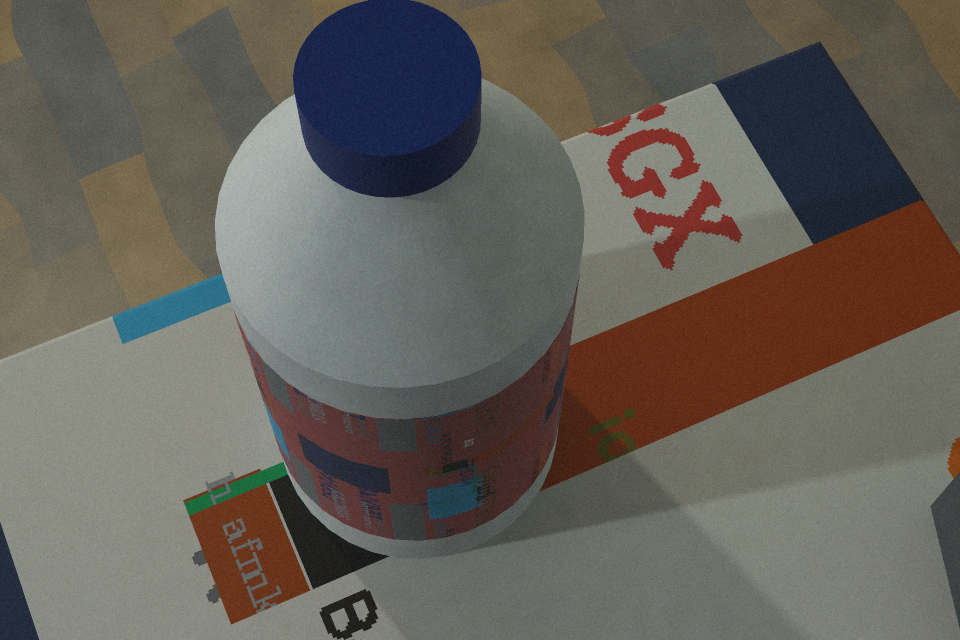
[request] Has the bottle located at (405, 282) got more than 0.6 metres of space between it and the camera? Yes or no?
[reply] no
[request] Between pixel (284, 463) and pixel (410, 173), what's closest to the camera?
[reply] pixel (410, 173)
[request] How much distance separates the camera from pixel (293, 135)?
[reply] 0.268 metres
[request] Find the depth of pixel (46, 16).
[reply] 1.278 metres
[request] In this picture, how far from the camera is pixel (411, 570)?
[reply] 0.368 metres
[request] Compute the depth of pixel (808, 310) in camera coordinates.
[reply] 0.398 metres
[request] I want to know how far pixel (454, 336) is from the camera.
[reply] 0.270 metres
